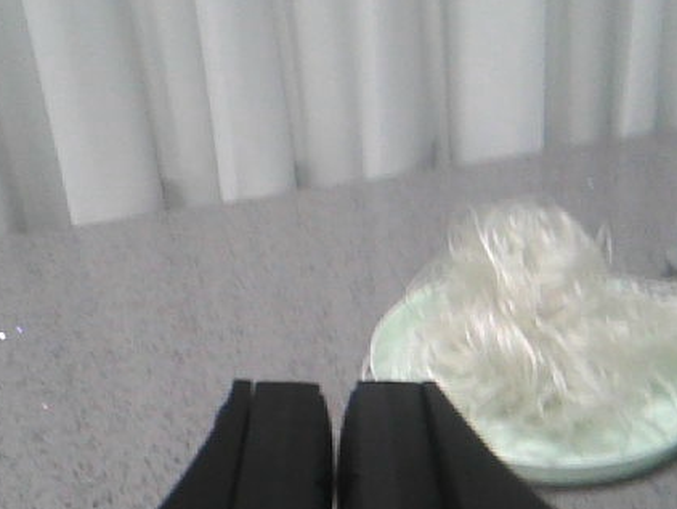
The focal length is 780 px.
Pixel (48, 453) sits 42.4cm from the camera.
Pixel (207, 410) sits 44.4cm from the camera.
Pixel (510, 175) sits 72.3cm from the camera.
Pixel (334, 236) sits 64.0cm from the camera.
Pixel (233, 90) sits 68.5cm from the camera.
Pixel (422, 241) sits 61.6cm from the camera.
